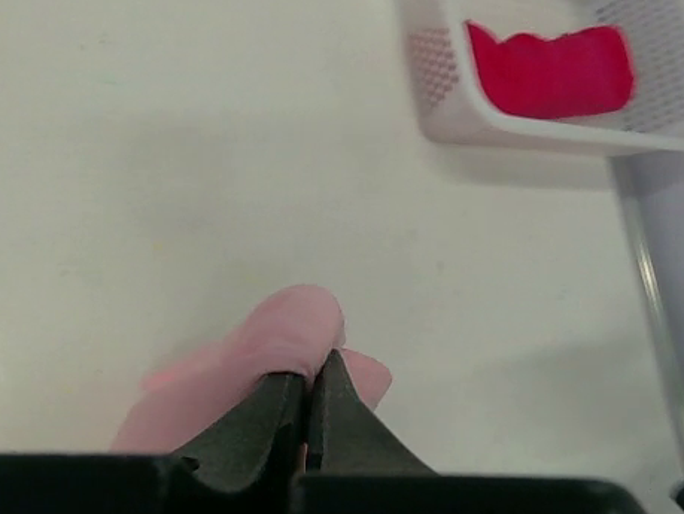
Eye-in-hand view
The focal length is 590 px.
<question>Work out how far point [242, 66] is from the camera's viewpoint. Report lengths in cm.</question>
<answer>Maybe 46.7 cm.</answer>
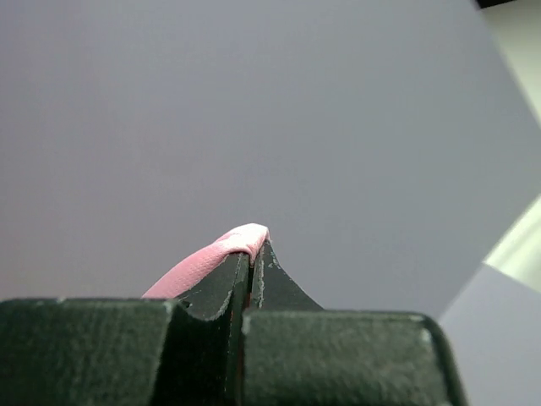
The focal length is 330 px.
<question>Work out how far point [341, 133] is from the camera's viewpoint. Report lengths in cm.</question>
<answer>Maybe 50.2 cm.</answer>
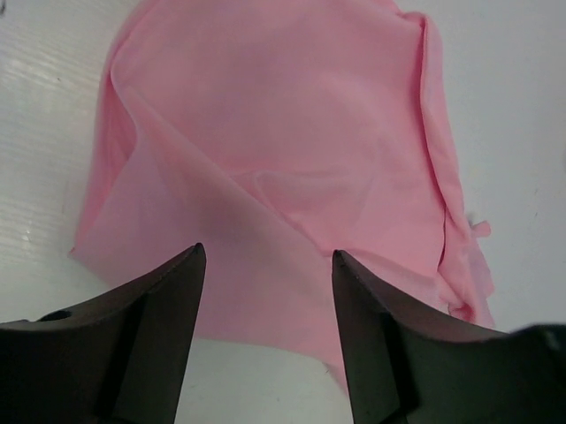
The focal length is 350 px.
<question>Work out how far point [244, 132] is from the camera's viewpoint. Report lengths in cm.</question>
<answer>Maybe 26.8 cm.</answer>
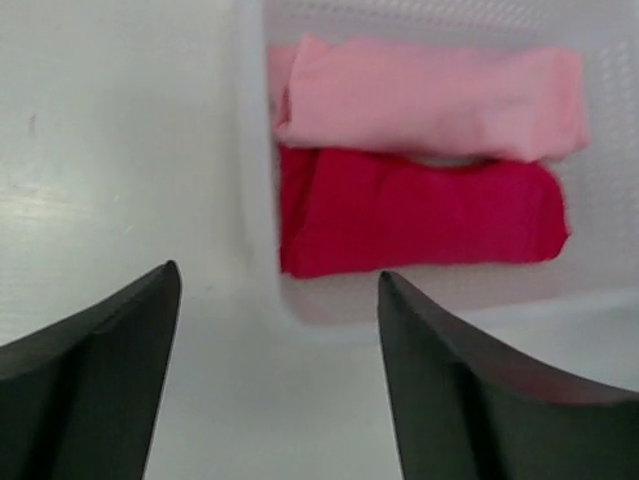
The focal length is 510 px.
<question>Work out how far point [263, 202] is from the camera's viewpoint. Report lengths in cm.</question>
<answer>Maybe 28.7 cm.</answer>
